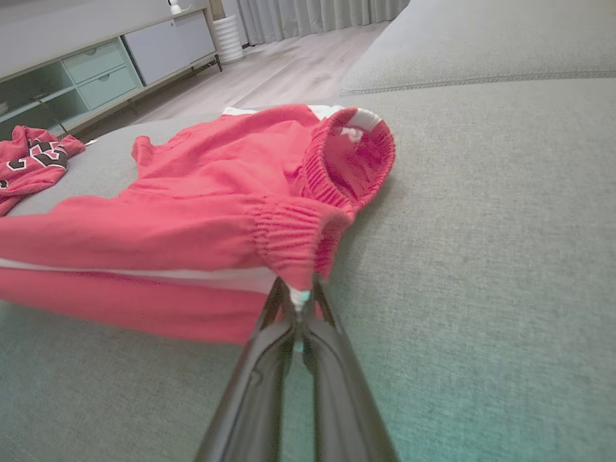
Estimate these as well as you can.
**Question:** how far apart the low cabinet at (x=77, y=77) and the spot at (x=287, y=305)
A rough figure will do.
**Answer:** 2386 mm

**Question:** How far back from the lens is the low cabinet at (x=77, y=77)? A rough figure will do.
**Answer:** 1833 mm

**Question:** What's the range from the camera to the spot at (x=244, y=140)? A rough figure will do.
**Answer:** 293 mm

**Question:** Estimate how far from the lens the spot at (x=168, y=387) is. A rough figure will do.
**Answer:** 151 mm

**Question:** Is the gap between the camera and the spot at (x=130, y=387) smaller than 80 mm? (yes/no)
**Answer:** no

